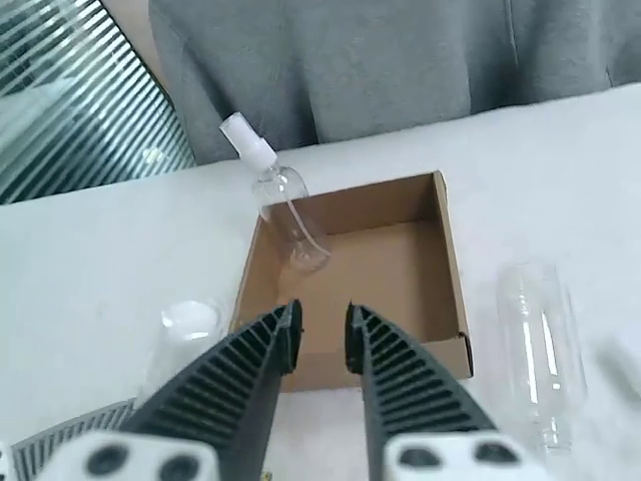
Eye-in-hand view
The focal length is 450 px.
How far from the camera would you say the point at [177, 361] is, in inches?
~14.5 in
Judging by depth only, is the point at [278, 348] nearer to the viewer than the point at [368, 290]?
Yes
distance camera the point at [158, 21]
Use inches.
~20.7 in
Looking at this photo, what's the depth of the point at [451, 209], in inches?
~16.2 in
How far into the scene is the point at [620, 364], counting from the camera, in inches?
~10.6 in
how far away is the point at [551, 299] from the camera in this shot
Use inches.
~11.8 in
